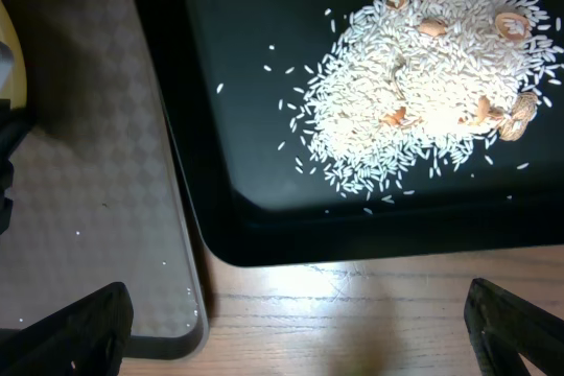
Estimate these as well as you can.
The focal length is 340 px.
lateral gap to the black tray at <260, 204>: 23 millimeters left
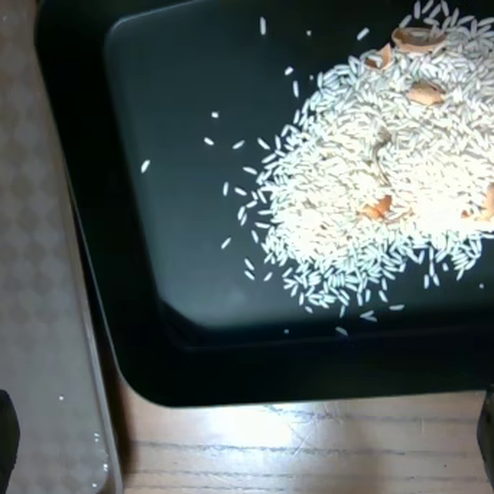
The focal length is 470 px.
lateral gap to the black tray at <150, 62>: 41 millimeters left
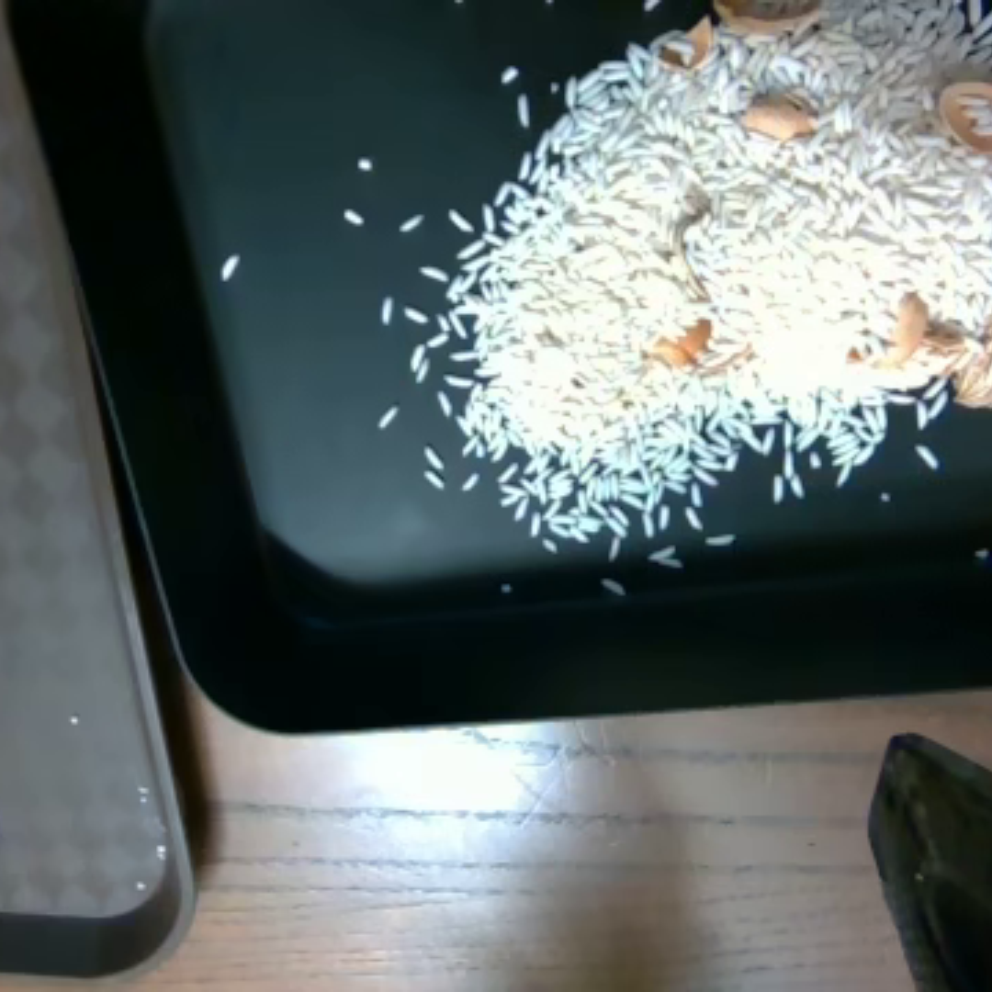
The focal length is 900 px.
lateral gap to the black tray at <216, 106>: 48 millimeters left
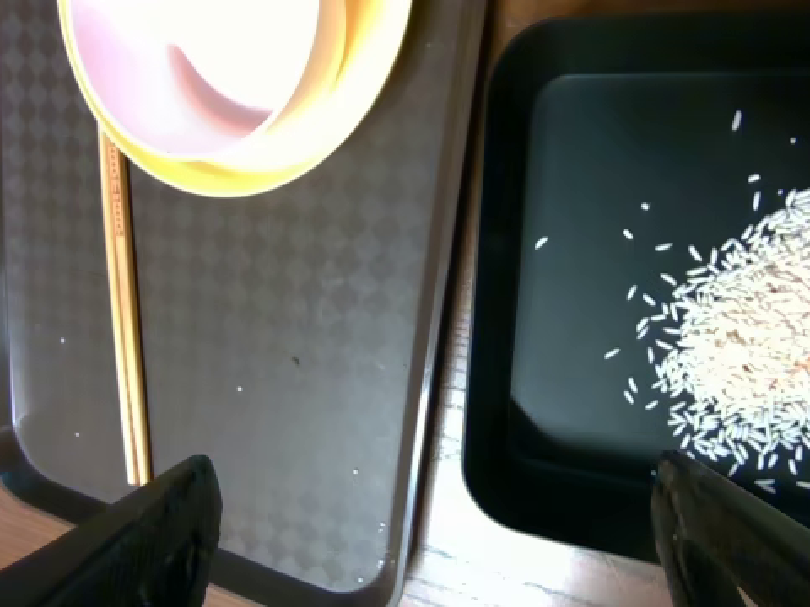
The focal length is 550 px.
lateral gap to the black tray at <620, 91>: 74 millimeters right
